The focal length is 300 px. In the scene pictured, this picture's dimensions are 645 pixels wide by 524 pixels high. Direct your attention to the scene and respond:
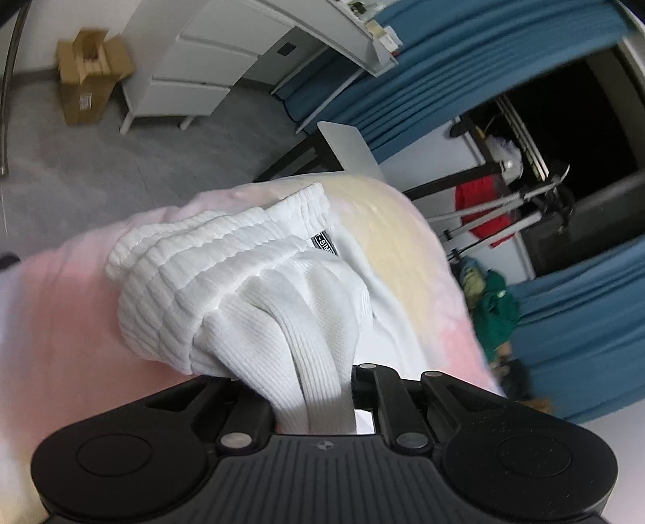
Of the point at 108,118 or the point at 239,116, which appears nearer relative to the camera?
the point at 108,118

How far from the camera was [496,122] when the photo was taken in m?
1.899

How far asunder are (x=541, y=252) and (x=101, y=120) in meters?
2.547

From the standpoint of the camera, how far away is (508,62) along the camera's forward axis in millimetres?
1207

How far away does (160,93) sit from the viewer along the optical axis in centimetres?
76.8

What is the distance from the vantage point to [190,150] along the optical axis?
3.675ft

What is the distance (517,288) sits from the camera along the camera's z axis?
5.592 feet

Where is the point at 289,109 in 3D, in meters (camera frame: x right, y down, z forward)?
(-0.267, -1.229, 1.880)

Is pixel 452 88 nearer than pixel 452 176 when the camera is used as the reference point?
No

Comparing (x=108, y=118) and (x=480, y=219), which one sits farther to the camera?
(x=480, y=219)

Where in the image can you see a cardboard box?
(89, 81)

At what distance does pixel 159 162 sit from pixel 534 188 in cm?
157.6

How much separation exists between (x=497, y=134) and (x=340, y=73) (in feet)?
4.411

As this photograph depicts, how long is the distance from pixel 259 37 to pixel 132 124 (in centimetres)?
60.5

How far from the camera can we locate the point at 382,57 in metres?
1.254

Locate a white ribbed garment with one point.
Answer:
[226,282]

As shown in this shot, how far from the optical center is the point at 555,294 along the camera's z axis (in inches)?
60.38

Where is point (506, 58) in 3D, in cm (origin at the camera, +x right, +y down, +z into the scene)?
(108.6, -136.2, 119.7)

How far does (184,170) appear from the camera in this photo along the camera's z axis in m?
1.066
